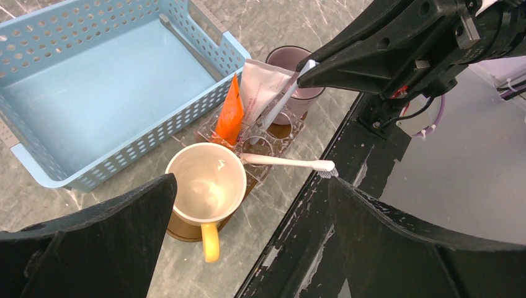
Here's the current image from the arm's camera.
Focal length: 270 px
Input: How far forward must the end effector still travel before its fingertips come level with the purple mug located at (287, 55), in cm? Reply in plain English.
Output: Moving straight along its axis, the tool tip reaches the level of the purple mug located at (287, 55) after 26.4 cm.
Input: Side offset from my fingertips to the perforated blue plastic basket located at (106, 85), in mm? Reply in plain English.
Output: The left-right offset of the perforated blue plastic basket located at (106, 85) with respect to the end effector is 231 mm to the left.
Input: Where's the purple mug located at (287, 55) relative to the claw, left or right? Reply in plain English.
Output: To line up with the purple mug located at (287, 55), the gripper must shift right.
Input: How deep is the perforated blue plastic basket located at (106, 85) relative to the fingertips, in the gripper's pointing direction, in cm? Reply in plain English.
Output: The forward distance from the fingertips along the tool axis to the perforated blue plastic basket located at (106, 85) is 24.7 cm.
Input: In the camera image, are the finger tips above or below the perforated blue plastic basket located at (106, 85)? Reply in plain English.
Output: The finger tips appear below the perforated blue plastic basket located at (106, 85) in the camera image.
